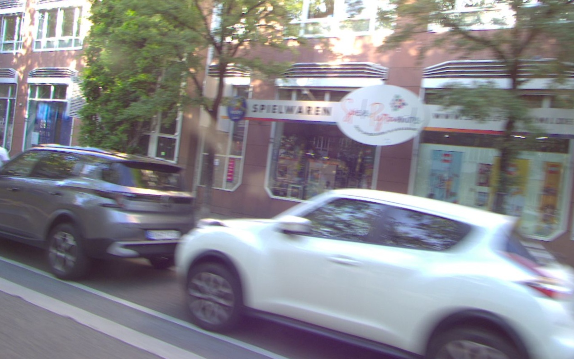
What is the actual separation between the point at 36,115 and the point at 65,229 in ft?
67.1

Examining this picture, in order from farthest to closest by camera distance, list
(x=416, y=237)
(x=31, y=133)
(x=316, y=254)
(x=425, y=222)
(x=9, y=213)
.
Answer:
(x=31, y=133) → (x=9, y=213) → (x=416, y=237) → (x=316, y=254) → (x=425, y=222)

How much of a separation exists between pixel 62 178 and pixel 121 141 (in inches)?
403

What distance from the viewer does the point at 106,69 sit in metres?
16.5

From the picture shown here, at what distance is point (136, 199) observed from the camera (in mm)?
5720

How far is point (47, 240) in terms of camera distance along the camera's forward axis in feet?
19.6

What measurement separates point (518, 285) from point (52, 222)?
545 centimetres

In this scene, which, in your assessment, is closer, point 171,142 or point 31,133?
point 171,142

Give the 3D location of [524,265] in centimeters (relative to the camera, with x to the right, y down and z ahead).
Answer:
(180, 62, 327)

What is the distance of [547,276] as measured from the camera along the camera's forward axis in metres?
3.27

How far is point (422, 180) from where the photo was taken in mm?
12700

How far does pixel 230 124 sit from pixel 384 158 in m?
5.96

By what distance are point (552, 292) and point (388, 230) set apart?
1.29 metres

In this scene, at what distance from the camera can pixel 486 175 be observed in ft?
38.5

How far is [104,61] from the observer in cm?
1657

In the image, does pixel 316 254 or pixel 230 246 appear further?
pixel 230 246

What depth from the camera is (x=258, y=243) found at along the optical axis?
14.2ft

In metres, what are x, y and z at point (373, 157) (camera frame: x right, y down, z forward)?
(2.67, -0.64, 13.56)

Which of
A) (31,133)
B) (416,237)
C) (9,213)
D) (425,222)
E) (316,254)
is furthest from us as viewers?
(31,133)

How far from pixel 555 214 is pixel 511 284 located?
9.04 metres

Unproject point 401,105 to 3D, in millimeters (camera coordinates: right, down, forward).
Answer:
(2962, -1834, 11346)

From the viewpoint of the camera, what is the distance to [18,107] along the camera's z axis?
2368 centimetres

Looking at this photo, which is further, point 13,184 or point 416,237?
point 13,184
